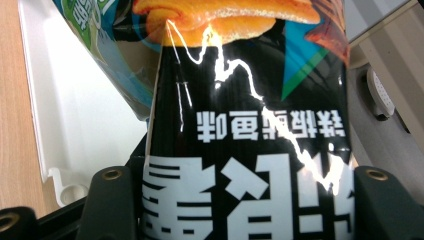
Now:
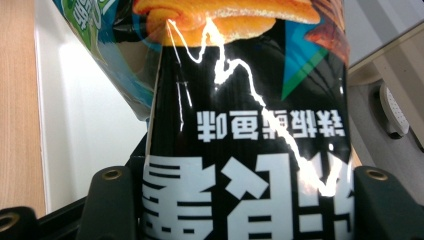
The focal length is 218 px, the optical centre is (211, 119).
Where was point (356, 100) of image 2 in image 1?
hidden
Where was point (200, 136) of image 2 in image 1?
moved
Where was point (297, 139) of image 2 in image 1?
moved
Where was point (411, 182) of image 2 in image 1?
[396, 161]
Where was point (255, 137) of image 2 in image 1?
moved
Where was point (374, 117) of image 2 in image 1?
[362, 100]
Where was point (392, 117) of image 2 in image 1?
[378, 99]
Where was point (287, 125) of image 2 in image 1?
moved
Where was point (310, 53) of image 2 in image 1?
moved
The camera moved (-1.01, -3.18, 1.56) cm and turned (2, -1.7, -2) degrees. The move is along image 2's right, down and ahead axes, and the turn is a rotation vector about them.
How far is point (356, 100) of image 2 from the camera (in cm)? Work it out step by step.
Same point in image 1: hidden, so can't triangulate
Depth ≈ 161.6 cm
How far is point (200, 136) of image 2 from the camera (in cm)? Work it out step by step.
Same point in image 1: it moved, so can't triangulate
Depth ≈ 5.9 cm
